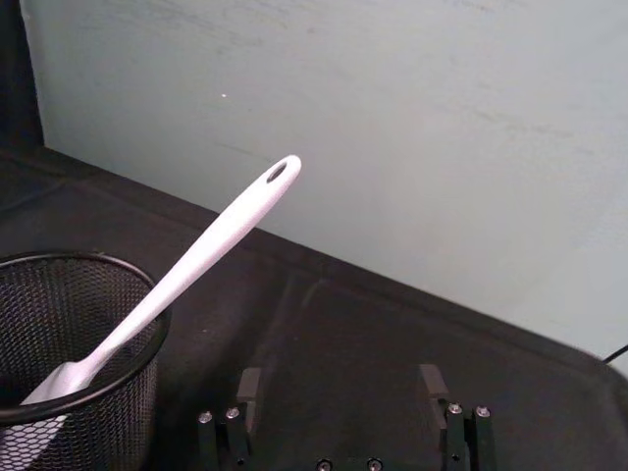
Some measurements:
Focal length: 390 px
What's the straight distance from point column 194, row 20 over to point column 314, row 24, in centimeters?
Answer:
I get 20.5 cm.
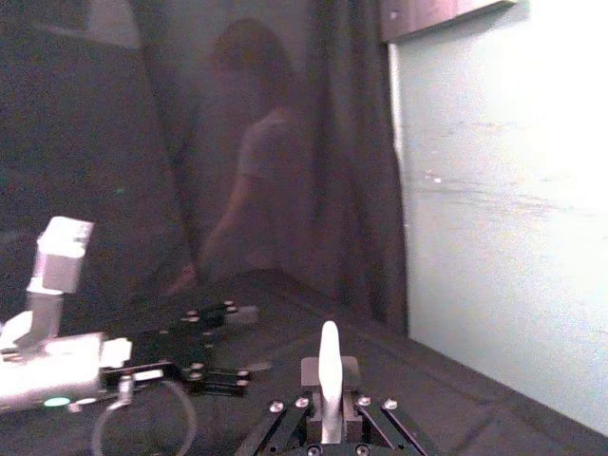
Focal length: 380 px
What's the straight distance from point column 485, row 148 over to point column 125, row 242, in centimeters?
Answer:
I get 70.1 cm.
